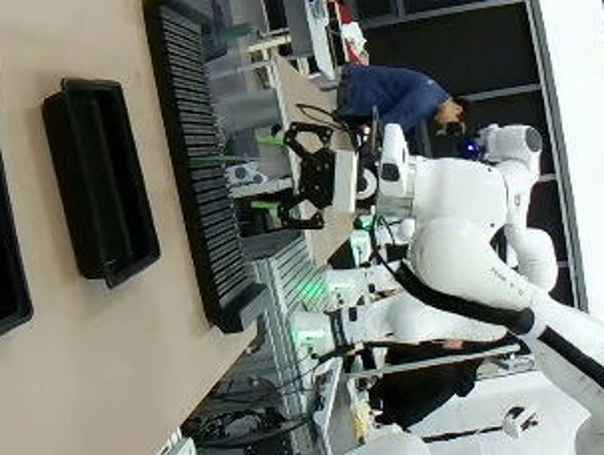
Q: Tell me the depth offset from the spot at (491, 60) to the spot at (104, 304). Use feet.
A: -14 feet
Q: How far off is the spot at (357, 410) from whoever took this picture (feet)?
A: 9 feet
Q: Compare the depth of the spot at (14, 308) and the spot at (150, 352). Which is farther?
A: the spot at (150, 352)
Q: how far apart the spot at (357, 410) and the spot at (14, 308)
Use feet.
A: 8 feet
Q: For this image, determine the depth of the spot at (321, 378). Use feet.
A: 7 feet
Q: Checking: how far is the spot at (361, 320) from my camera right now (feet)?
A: 7 feet
